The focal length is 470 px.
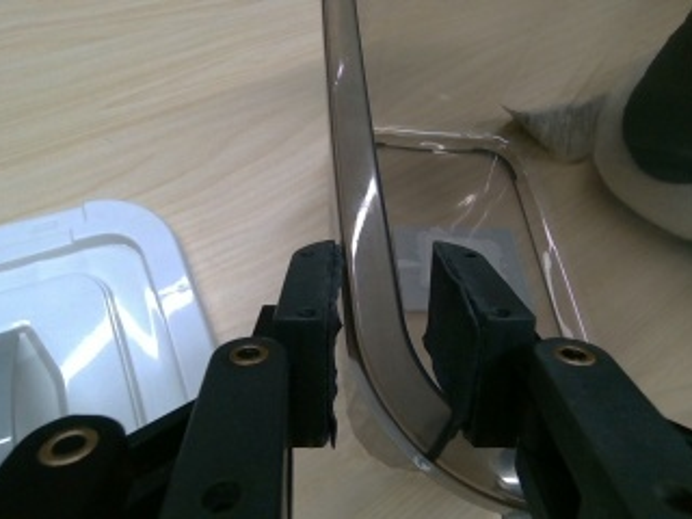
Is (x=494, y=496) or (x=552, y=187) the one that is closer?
(x=494, y=496)

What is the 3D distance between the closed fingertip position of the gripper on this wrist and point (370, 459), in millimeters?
117

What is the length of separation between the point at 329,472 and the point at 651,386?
0.555 feet

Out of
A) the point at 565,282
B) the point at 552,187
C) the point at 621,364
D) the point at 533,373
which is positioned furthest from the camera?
the point at 552,187

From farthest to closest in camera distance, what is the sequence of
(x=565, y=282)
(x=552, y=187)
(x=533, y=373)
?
(x=552, y=187) → (x=565, y=282) → (x=533, y=373)

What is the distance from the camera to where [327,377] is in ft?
0.255

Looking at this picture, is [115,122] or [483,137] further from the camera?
[483,137]

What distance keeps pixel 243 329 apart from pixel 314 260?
13.6 cm

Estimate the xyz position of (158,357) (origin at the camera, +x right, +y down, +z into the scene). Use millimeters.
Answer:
(-82, 43, 206)

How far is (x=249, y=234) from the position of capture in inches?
9.79

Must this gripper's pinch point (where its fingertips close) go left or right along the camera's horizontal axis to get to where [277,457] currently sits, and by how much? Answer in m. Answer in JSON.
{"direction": "left", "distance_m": 0.017}

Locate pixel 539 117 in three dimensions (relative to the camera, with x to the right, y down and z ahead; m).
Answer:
(0.125, -0.091, 0.301)

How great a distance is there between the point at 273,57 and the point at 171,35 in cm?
7.1

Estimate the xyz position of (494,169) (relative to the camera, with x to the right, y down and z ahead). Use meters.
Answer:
(0.094, -0.057, 0.297)

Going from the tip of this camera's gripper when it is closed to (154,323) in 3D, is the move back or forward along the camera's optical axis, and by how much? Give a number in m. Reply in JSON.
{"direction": "forward", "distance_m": 0.099}

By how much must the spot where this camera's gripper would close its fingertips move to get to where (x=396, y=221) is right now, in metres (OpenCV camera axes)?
(0.019, -0.029, 0.153)

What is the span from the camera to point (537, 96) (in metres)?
0.338

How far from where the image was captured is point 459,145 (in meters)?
0.303

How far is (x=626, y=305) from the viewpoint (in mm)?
259

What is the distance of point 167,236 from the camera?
23.0 cm

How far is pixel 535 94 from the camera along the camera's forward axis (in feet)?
1.109

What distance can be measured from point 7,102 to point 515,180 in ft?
1.011

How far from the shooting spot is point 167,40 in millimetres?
317

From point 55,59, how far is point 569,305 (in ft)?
1.126

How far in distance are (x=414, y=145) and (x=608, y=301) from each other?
145mm

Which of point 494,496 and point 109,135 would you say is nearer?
point 494,496

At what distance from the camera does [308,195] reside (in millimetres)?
267
